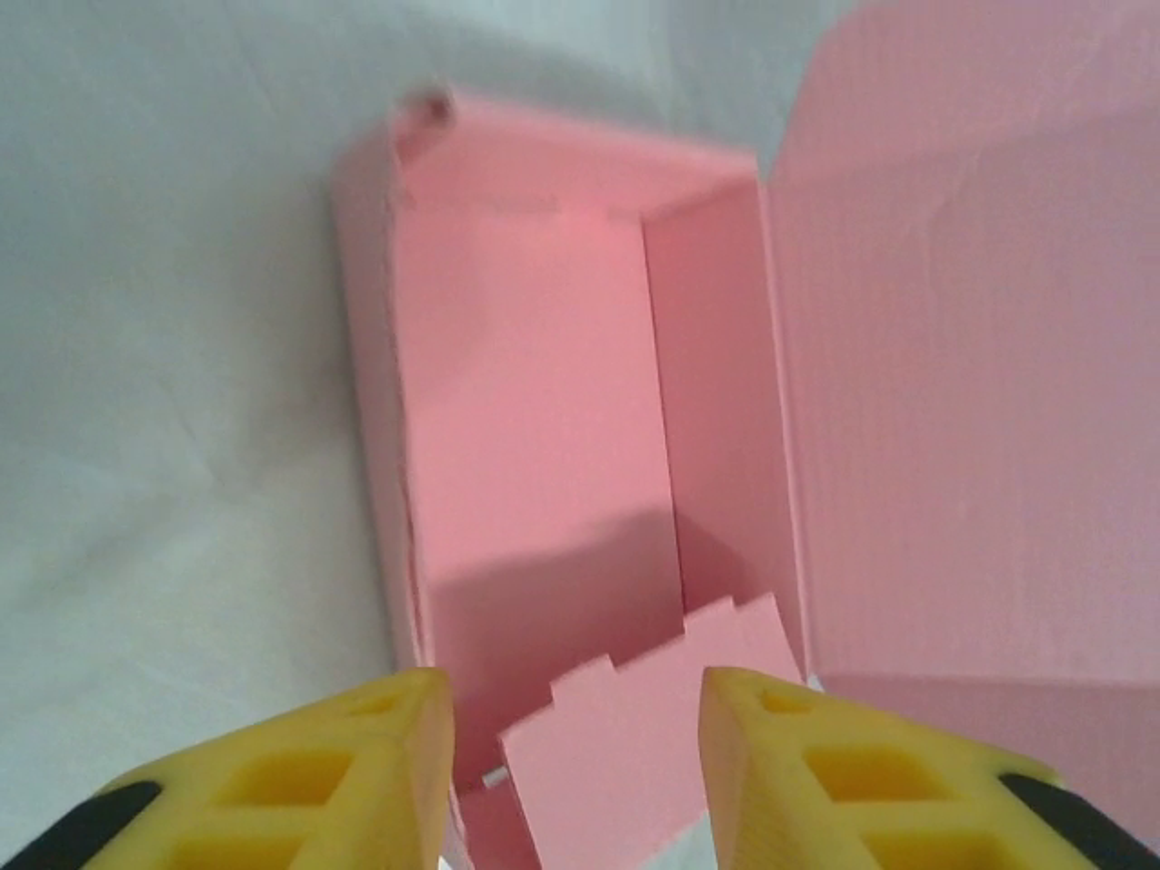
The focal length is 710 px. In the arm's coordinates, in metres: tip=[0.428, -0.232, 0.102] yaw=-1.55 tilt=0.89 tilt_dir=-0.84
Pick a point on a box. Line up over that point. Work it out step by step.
Box: pixel (537, 417)
Going straight down, the gripper lands at: (318, 624)
Error right in the image ~ 0.058 m
Error up in the image ~ 0.048 m
Image right, in the arm's axes = (cos(yaw), sin(yaw)) = (cos(-1.55), sin(-1.55)) = (0.021, -1.000)
Image up, in the arm's axes = (-sin(yaw), cos(yaw)) = (1.000, 0.021)
Move = error right * image right + error up * image up = 0.058 * (0.021, -1.000) + 0.048 * (1.000, 0.021) = (0.049, -0.057) m
Goal = tip + move = (0.428, -0.232) + (0.049, -0.057) = (0.477, -0.289) m
Length of the move = sqrt(0.049**2 + (-0.057)**2) = 0.075 m
Already lined up (within 0.02 m)? 0.075 >= 0.02, so no
